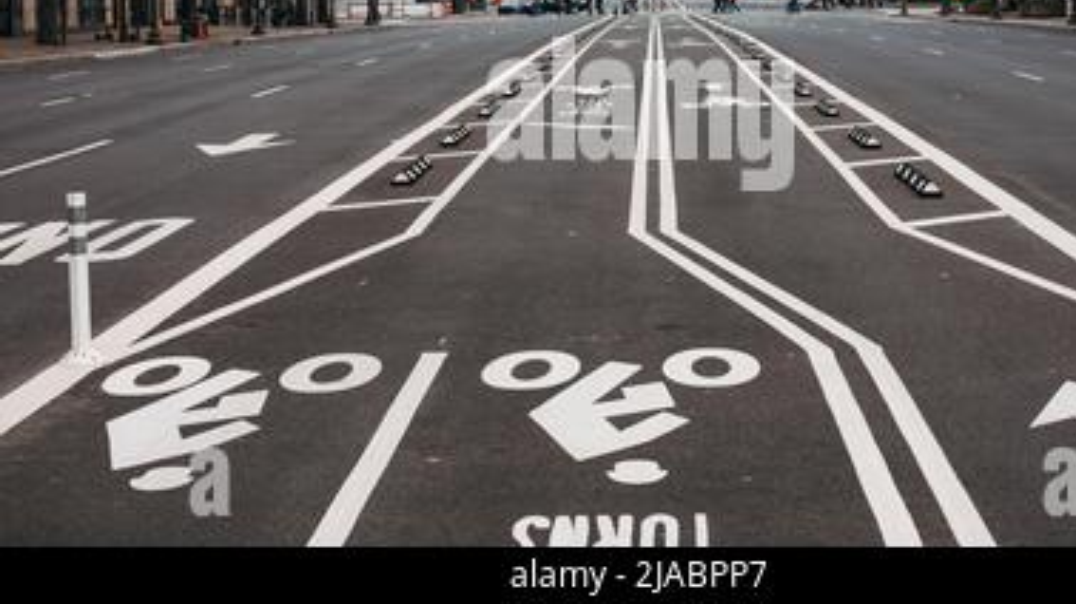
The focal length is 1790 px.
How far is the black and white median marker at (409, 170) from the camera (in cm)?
1735.9
